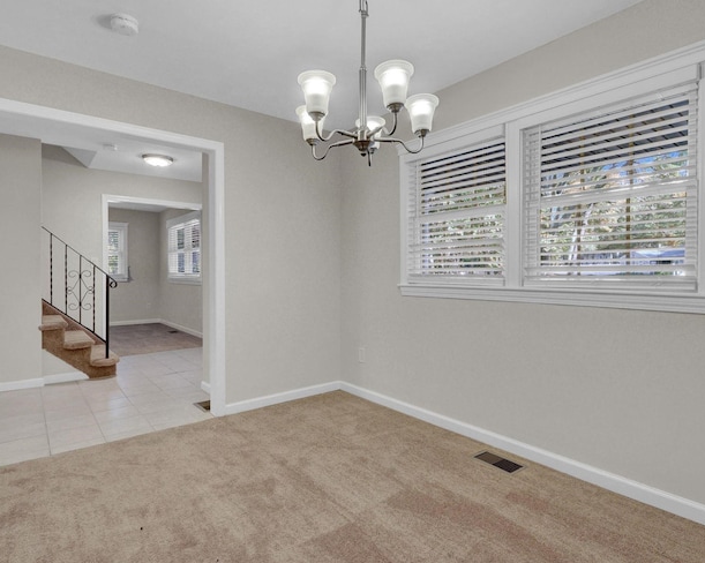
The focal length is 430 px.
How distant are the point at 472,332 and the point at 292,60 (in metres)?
2.20

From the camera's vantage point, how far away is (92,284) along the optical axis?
5.56m

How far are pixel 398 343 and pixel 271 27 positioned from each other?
8.01ft

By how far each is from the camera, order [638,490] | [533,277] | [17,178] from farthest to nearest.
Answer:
[17,178], [533,277], [638,490]

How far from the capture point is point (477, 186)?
3.02 m

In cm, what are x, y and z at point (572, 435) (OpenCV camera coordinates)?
(127, 89, 249)

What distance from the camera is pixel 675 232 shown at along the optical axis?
6.91 ft

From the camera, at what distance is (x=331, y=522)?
206 cm

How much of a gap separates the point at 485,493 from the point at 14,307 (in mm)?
4556

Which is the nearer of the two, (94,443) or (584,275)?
(584,275)

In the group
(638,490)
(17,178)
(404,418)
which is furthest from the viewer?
(17,178)

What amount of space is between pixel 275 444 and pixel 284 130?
8.57 feet

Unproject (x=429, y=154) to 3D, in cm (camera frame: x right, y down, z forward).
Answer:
(59, -98, 329)

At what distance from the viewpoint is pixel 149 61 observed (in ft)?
9.23

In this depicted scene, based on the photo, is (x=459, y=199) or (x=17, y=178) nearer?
(x=459, y=199)

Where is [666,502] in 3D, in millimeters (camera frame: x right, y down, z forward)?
(1544, 1086, 2135)

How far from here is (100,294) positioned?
18.7 ft

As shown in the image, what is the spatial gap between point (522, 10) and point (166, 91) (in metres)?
2.50

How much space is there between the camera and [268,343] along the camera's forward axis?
3758mm

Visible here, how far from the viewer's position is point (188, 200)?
6853 millimetres

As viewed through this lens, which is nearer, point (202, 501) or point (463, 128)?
point (202, 501)

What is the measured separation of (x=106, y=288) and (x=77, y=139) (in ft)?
5.75

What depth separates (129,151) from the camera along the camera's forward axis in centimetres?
510
